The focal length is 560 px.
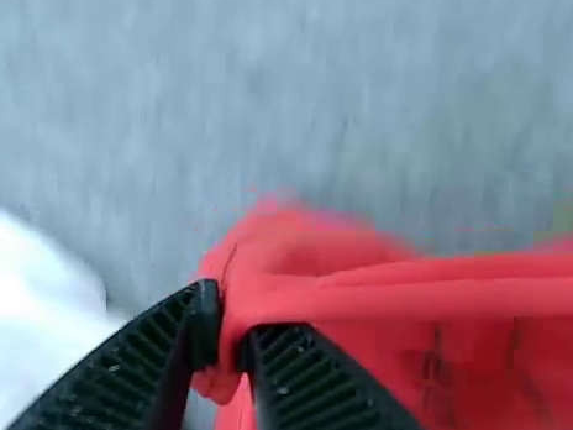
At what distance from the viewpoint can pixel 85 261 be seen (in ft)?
0.77

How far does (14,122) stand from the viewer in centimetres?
24.6

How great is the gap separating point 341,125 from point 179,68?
78mm

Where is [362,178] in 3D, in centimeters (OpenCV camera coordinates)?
(3.3, -1.6, 24.5)

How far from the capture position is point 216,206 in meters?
0.24

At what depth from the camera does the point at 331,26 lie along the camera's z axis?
0.857ft

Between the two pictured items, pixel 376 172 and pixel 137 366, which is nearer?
pixel 137 366

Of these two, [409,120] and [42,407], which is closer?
[42,407]

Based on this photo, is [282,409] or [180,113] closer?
[282,409]

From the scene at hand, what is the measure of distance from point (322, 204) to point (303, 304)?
12.4cm

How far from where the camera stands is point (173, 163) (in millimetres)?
244

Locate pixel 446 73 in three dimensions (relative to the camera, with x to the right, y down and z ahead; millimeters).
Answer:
(71, -63, 258)

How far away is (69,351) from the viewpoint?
0.21 metres

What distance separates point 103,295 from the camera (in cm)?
23.1

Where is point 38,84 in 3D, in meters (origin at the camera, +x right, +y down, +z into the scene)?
(-0.114, -0.060, 0.250)

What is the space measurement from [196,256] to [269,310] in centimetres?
12.2

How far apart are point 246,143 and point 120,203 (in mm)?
61

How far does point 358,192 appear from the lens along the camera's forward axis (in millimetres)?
243

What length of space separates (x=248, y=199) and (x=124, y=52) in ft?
0.30

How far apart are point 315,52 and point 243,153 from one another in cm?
5.8

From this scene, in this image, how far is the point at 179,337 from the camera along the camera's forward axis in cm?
11.0
